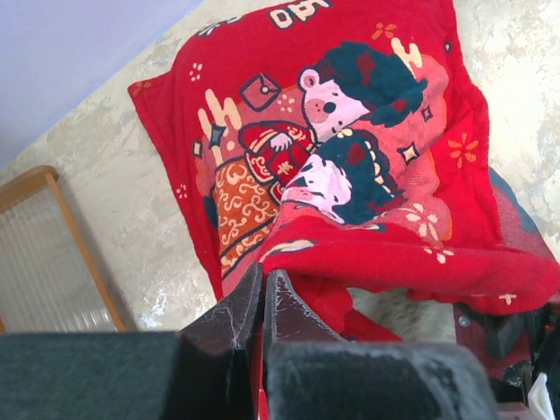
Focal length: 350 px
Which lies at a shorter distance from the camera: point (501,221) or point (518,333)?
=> point (518,333)
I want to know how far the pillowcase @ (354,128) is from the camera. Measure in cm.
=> 39.0
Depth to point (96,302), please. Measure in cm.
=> 49.6
